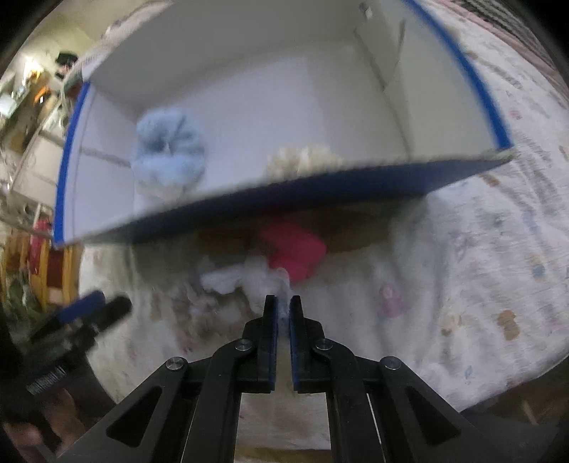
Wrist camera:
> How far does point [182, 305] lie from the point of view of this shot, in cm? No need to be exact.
19
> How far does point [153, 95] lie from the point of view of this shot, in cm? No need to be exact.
22
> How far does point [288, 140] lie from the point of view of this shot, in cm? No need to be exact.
18
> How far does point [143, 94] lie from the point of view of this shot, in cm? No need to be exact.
21
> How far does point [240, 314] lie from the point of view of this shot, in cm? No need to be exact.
17
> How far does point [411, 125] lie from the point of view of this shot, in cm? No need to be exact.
13
